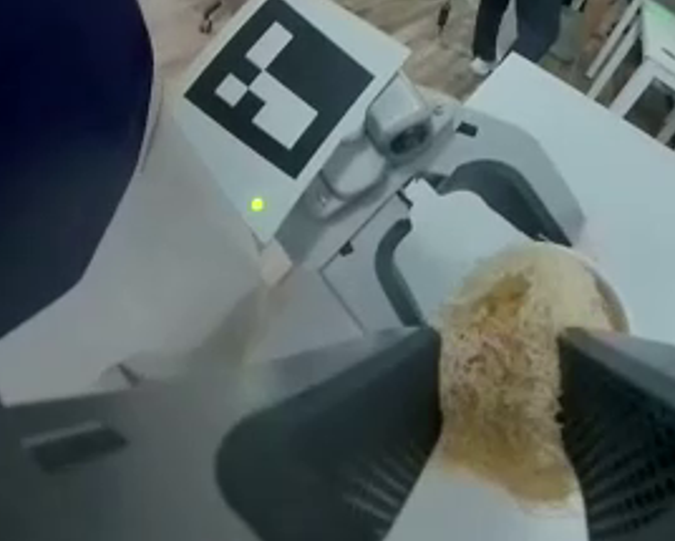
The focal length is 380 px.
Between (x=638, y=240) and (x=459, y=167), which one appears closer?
(x=459, y=167)

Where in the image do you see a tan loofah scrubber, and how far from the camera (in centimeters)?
(504,383), 10.4 centimeters

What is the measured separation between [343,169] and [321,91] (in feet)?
0.116

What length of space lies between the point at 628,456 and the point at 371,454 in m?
0.057

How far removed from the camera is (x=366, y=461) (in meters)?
0.091

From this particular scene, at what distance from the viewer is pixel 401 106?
0.458 ft

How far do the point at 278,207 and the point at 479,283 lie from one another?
0.081 m

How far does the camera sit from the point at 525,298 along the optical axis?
0.100 metres

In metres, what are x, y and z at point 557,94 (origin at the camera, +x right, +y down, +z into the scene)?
(0.358, -0.287, 0.510)

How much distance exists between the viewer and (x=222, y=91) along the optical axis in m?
0.137

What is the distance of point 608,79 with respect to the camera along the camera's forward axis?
4.479 feet

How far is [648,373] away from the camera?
6.6cm

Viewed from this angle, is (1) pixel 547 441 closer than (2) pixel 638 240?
Yes

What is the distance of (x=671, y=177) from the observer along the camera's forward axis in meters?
0.451

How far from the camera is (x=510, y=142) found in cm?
15.8

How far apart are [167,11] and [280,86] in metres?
2.181

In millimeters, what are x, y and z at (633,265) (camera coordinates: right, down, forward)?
(345, 17, 371)
